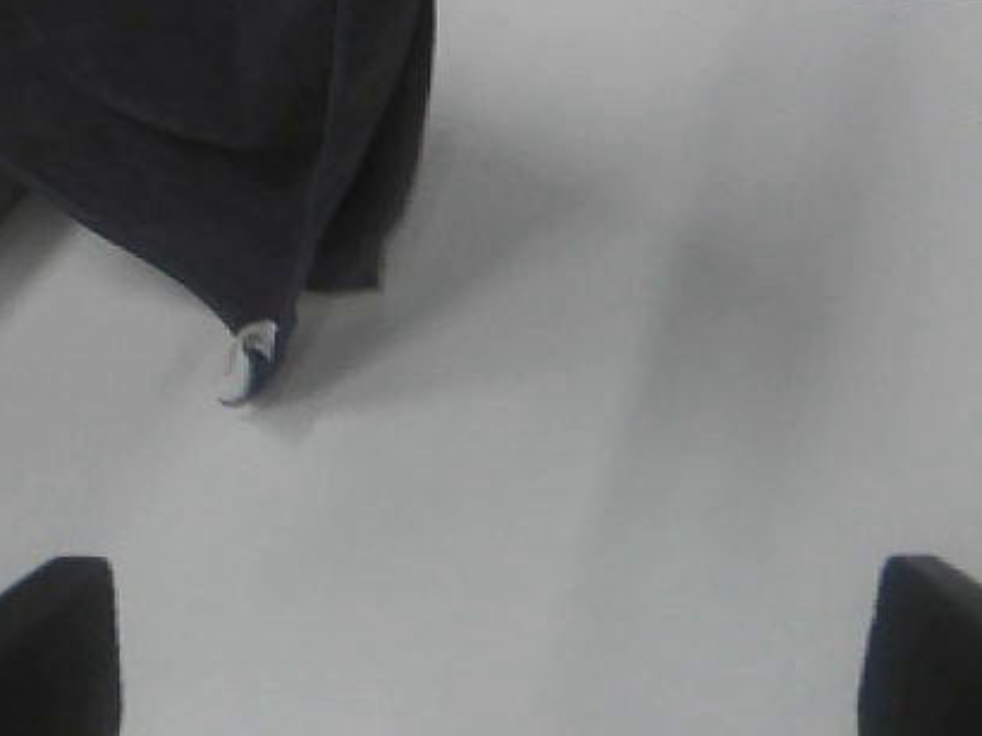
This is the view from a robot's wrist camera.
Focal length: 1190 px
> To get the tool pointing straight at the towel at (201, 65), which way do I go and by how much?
I'd say 0.103 m left and 0.004 m up.
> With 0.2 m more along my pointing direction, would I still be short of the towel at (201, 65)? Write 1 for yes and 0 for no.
1
